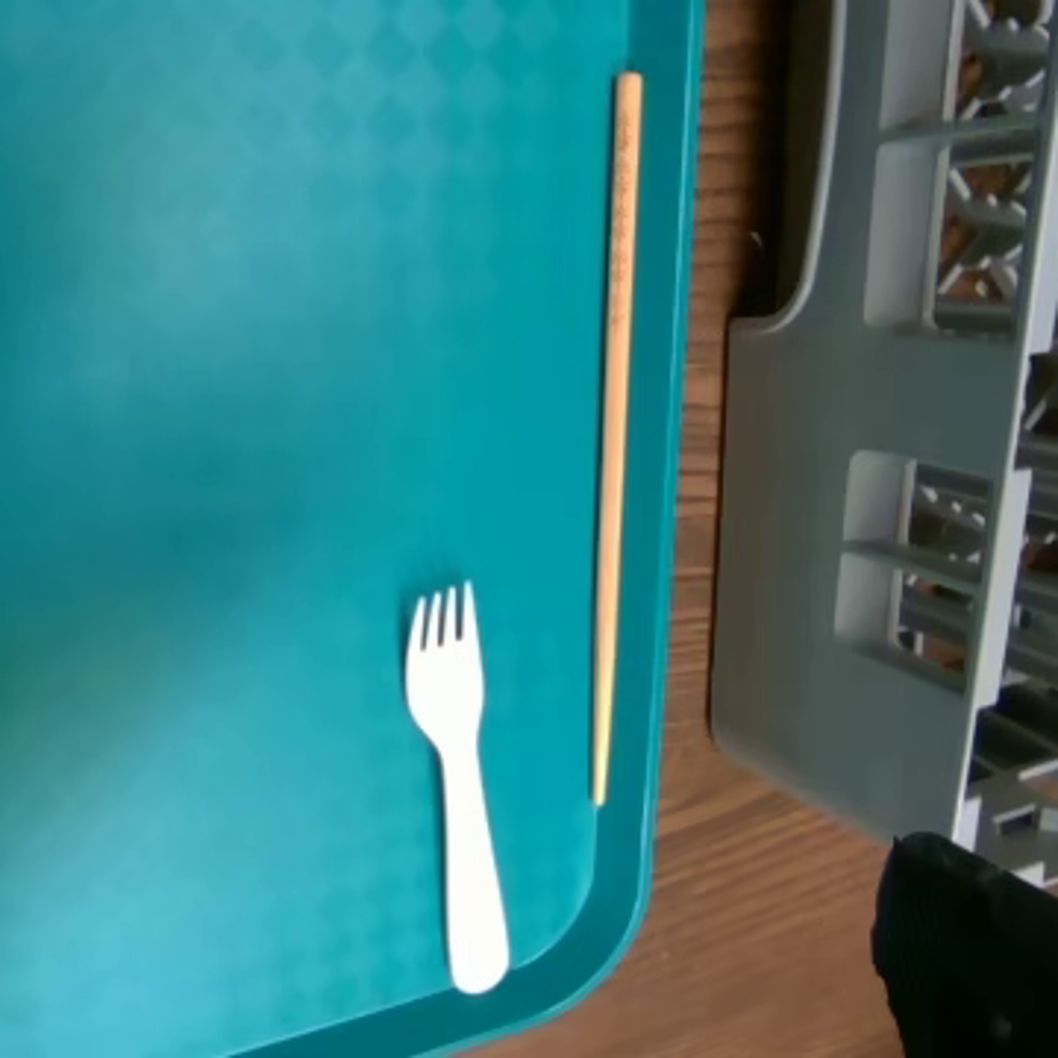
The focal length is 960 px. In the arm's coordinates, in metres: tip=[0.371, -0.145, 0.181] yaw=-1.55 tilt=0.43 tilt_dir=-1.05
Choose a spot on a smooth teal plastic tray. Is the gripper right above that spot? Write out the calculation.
Smooth teal plastic tray: at (54, 371)
Spot straight below the gripper: (171, 494)
Error right in the picture ≈ -0.028 m
Error up in the picture ≈ 0.034 m
Picture right, in the arm's axes = (cos(yaw), sin(yaw)) = (cos(-1.55), sin(-1.55)) = (0.021, -1.000)
Picture up, in the arm's axes = (-sin(yaw), cos(yaw)) = (1.000, 0.021)
Move = error right × picture right + error up × picture up = -0.028 × (0.021, -1.000) + 0.034 × (1.000, 0.021) = (0.033, 0.029) m
Goal = tip + move = (0.371, -0.145) + (0.033, 0.029) = (0.404, -0.116) m
Length of the move = √(0.033² + 0.029²) = 0.044 m
Lined up (within 0.02 m)? 0.044 ≥ 0.02, so no
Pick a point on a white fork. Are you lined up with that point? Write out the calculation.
White fork: at (445, 648)
Spot straight below the gripper: (171, 494)
Error right in the picture ≈ 0.080 m
Error up in the picture ≈ -0.055 m
Picture right, in the arm's axes = (cos(yaw), sin(yaw)) = (cos(-1.55), sin(-1.55)) = (0.021, -1.000)
Picture up, in the arm's axes = (-sin(yaw), cos(yaw)) = (1.000, 0.021)
Move = error right × picture right + error up × picture up = 0.080 × (0.021, -1.000) + (-0.055) × (1.000, 0.021) = (-0.053, -0.081) m
Goal = tip + move = (0.371, -0.145) + (-0.053, -0.081) = (0.318, -0.226) m
Length of the move = √((-0.053)² + (-0.081)²) = 0.097 m
Lined up (within 0.02 m)? 0.097 ≥ 0.02, so no
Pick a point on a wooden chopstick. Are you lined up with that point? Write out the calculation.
Wooden chopstick: at (630, 89)
Spot straight below the gripper: (171, 494)
Error right in the picture ≈ 0.134 m
Error up in the picture ≈ 0.111 m
Picture right, in the arm's axes = (cos(yaw), sin(yaw)) = (cos(-1.55), sin(-1.55)) = (0.021, -1.000)
Picture up, in the arm's axes = (-sin(yaw), cos(yaw)) = (1.000, 0.021)
Move = error right × picture right + error up × picture up = 0.134 × (0.021, -1.000) + 0.111 × (1.000, 0.021) = (0.114, -0.132) m
Goal = tip + move = (0.371, -0.145) + (0.114, -0.132) = (0.485, -0.277) m
Length of the move = √(0.114² + (-0.132)²) = 0.174 m
Lined up (within 0.02 m)? 0.174 ≥ 0.02, so no
